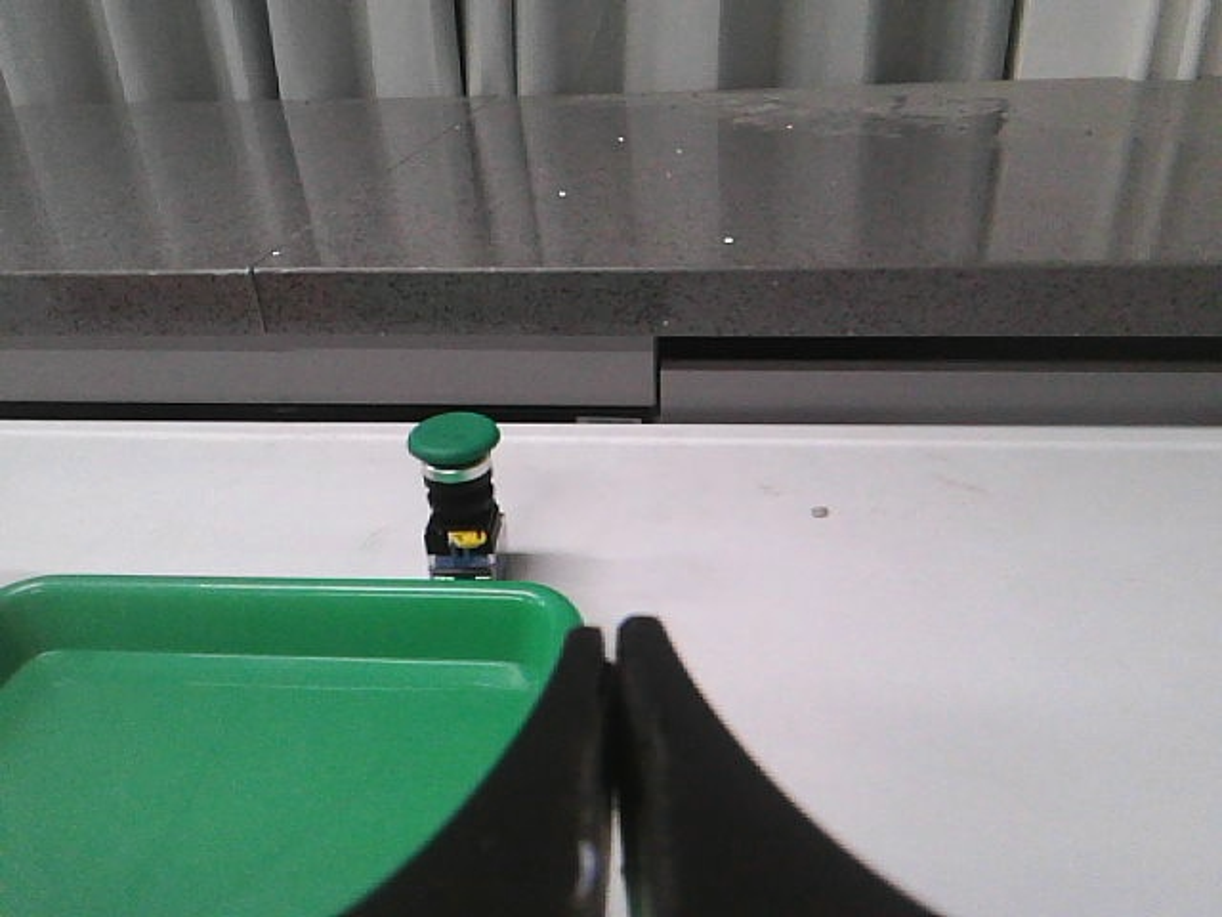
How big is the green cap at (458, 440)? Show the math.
Real size ≈ 3.7 cm
Opposite edges: (409, 440), (499, 440)
Size in the image = 499 − 409 = 90 px
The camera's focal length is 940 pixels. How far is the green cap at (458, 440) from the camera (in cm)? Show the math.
Depth = focal length × real size ÷ size in the image = 940 × 3.7 ÷ 90 = 38.6 cm
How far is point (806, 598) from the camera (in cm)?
40.8
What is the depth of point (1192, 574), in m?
0.41
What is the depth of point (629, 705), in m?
0.09
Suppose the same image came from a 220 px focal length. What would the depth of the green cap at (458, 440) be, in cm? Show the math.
Depth = focal length × real size ÷ size in the image = 220 × 3.7 ÷ 90 = 9.0 cm
